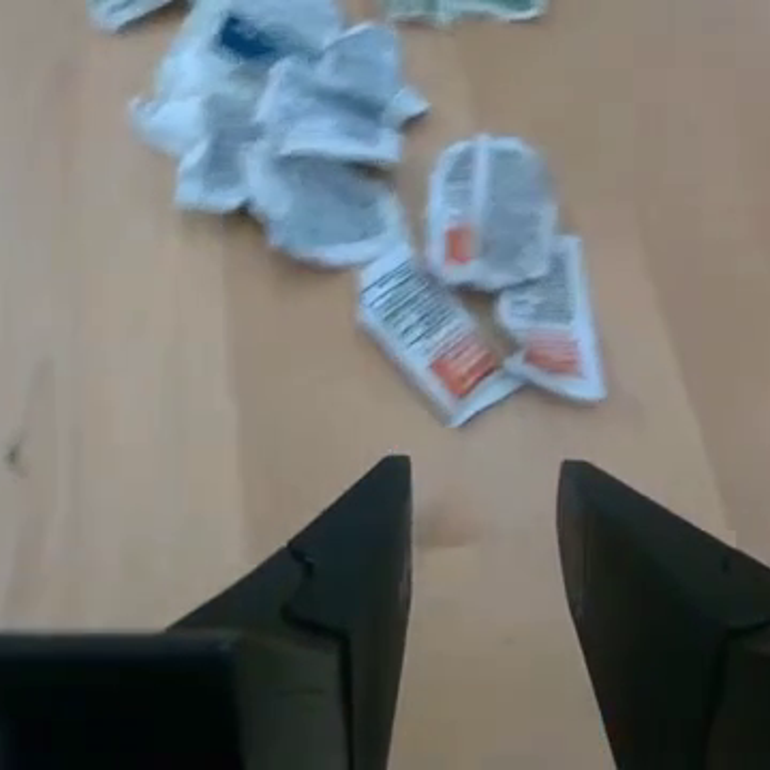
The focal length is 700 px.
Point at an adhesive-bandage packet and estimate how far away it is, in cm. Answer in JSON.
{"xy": [493, 202], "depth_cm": 22.5}
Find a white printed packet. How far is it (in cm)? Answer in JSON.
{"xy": [416, 319], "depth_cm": 21.7}
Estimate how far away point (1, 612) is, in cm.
18.4
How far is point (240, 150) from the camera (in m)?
0.231
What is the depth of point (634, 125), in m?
0.262
